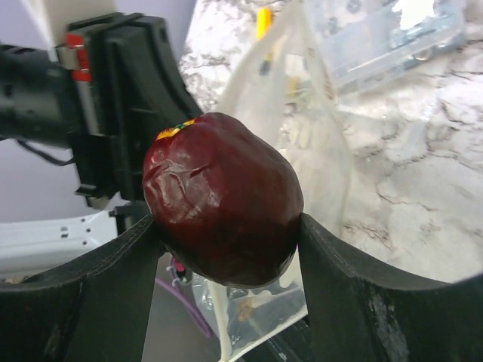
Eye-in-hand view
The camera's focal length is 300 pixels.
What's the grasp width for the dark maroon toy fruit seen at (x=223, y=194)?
The span of the dark maroon toy fruit seen at (x=223, y=194) from edge to edge is 6.3 centimetres.
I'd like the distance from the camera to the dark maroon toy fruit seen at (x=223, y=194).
Measured from the camera, the dark maroon toy fruit seen at (x=223, y=194) is 11.3 centimetres away.
